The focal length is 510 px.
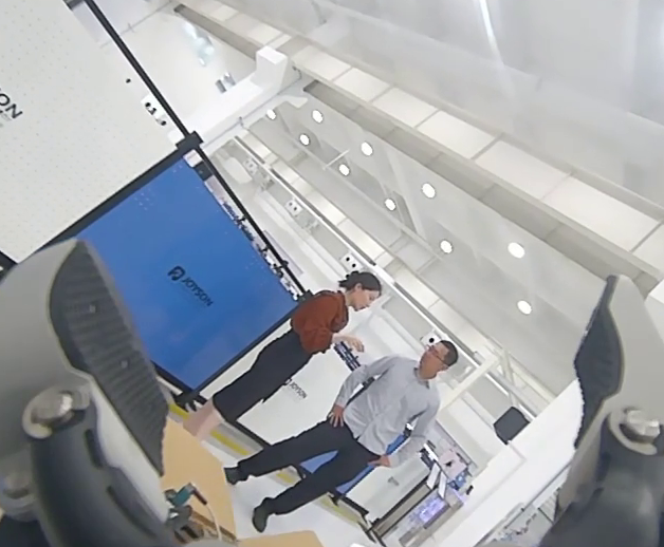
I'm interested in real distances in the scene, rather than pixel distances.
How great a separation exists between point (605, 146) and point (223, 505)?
339.32 inches

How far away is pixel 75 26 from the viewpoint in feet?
6.639

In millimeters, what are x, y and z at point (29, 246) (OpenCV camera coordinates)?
(-1454, -130, 2447)

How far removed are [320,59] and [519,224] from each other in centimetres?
528.3

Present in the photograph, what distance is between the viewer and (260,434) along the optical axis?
4193mm

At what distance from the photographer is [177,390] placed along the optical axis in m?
3.446

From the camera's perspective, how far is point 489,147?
8701 mm

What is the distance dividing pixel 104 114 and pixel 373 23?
841.9 cm

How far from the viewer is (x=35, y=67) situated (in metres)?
2.032

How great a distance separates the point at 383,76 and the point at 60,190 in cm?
869.9

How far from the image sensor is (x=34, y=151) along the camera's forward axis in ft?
7.257

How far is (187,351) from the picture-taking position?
10.967 feet

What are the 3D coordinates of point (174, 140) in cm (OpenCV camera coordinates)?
(-78.5, -66.9, 253.8)

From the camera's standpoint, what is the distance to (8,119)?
82.28 inches

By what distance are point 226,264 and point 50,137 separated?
122.2 cm

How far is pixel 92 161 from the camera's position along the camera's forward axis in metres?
2.373

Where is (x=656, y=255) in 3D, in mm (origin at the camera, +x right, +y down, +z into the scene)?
(4858, -272, 7296)

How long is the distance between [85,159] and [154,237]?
0.567m
